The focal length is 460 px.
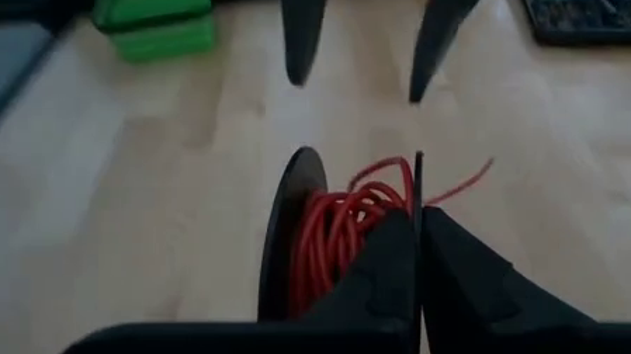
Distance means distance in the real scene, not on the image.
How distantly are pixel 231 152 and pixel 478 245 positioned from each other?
0.324 m

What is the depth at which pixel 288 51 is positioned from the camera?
151 millimetres

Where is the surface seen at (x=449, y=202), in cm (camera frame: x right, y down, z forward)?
(9.7, 1.9, 32.3)

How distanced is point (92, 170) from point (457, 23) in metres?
0.340

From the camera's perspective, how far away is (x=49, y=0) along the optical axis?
0.593 metres

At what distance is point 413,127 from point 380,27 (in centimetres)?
18.4

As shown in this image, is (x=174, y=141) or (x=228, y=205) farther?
(x=174, y=141)

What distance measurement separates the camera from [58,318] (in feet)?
0.992

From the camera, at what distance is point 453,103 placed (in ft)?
1.324

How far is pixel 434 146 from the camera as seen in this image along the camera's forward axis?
36.6 centimetres

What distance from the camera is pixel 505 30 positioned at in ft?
1.590

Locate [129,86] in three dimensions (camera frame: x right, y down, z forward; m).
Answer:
(-0.184, -0.092, 0.479)

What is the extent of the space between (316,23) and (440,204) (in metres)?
0.208

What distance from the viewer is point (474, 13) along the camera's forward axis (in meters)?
0.518

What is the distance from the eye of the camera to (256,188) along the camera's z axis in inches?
14.06

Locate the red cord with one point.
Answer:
[333,245]

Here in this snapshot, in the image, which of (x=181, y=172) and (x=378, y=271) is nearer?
(x=378, y=271)

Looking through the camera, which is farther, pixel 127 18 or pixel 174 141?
pixel 127 18
